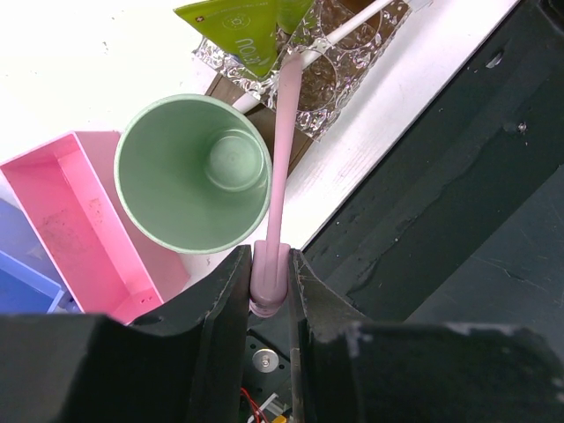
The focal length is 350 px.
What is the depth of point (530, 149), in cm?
32.4
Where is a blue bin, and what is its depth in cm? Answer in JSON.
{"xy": [32, 285], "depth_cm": 37.0}
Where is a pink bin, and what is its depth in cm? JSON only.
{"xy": [120, 275], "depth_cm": 36.8}
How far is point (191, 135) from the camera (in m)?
0.26
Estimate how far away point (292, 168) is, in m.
0.31
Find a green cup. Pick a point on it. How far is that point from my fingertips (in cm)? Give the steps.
Where the fingertips would meet: pixel (268, 255), depth ≈ 14.9 cm
Green cup: pixel (192, 169), depth ≈ 29.0 cm
Forward = object depth - fingertip depth = 29.0 - 14.9 = 14.1 cm
Right of the fingertips ≈ -6.8 cm
Down from the fingertips ≈ -5.5 cm
Straight-line distance = sqrt(forward^2 + right^2 + down^2) = sqrt(14.1^2 + (-6.8)^2 + (-5.5)^2) = 16.6 cm
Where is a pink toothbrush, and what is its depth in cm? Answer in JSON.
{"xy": [269, 275], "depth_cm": 14.0}
